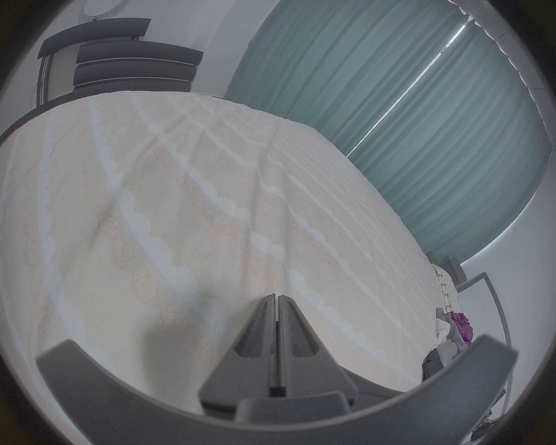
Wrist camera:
Please report the distance between the lens and the spot at pixel x=199, y=208. Give it in centimeters. Answer in JSON.
Answer:
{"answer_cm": 13}
What's the distance to the spot at pixel x=197, y=174 from the camera position? Give it in centimeters. Answer in JSON.
Answer:
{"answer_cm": 15}
Going by depth from the camera, is the spot at pixel x=226, y=200 the nearer one relative to the spot at pixel x=234, y=94? Answer in JSON.
Answer:
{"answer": true}
